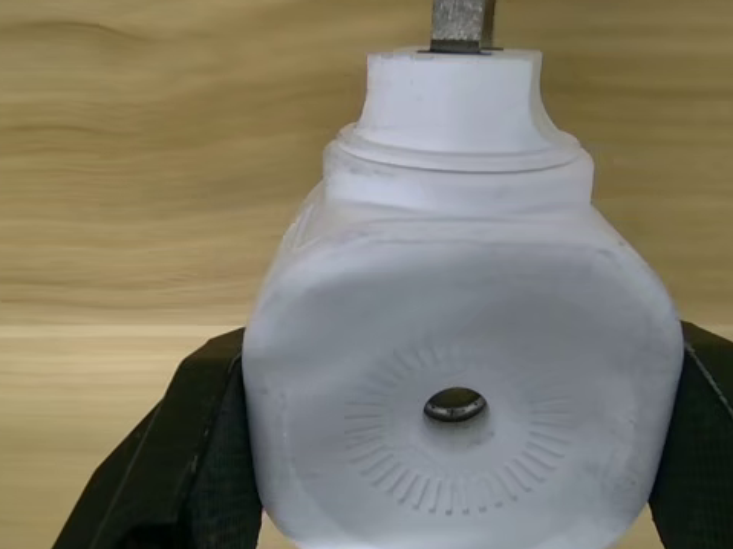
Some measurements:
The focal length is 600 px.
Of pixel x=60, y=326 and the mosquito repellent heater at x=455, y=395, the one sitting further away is pixel x=60, y=326.
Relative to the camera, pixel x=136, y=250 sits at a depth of 5.8 in.
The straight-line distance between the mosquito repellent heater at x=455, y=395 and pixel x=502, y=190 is 1.2 in.
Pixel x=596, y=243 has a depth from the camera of 2.7 in.
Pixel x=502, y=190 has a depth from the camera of 2.7 in.
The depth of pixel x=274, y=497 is 3.3 in.
